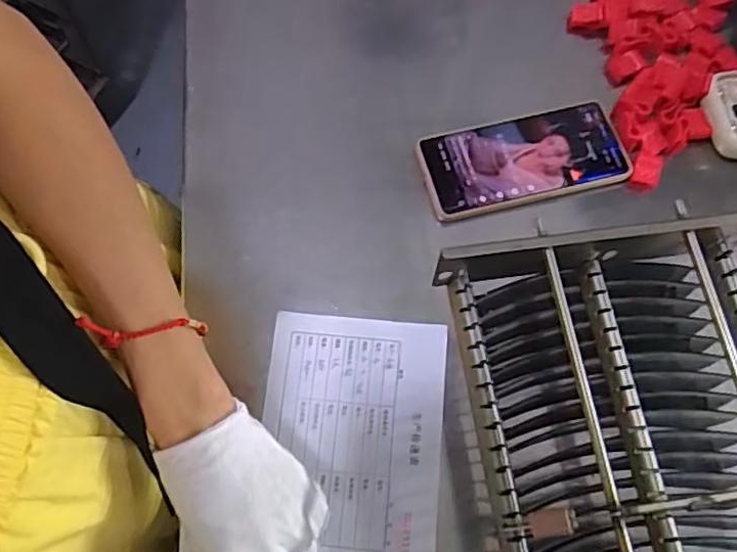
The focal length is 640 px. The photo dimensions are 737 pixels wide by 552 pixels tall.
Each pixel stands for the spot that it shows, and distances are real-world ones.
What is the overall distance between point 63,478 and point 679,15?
0.61 meters

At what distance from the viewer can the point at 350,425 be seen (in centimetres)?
44.8

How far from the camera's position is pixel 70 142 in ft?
1.03

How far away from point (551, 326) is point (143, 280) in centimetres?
24.9

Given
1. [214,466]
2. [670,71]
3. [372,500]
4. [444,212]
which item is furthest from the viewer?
[670,71]

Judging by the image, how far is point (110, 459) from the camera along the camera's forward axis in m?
0.37

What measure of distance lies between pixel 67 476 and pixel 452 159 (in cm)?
35.1

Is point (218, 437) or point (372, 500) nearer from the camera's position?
point (218, 437)

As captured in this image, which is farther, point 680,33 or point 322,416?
point 680,33

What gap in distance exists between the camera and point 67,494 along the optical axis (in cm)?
33.8

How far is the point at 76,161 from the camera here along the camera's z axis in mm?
316

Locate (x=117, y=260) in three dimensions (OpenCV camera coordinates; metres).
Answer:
(-0.131, -0.008, 0.331)

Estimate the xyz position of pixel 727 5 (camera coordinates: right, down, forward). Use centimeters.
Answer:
(32.1, -24.2, 58.0)

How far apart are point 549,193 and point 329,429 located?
250mm

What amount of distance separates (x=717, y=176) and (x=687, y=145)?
0.04m

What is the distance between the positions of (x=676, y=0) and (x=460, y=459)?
1.515 ft

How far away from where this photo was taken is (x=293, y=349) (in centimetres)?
46.5

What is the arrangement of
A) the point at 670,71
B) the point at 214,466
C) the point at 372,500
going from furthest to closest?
the point at 670,71 > the point at 372,500 > the point at 214,466

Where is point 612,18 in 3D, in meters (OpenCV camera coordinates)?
(0.218, -0.229, 0.576)

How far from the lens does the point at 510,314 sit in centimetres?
42.0

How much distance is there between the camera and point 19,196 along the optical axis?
12.84 inches

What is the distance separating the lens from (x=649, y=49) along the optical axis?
0.56 m

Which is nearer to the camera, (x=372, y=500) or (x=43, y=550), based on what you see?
(x=43, y=550)
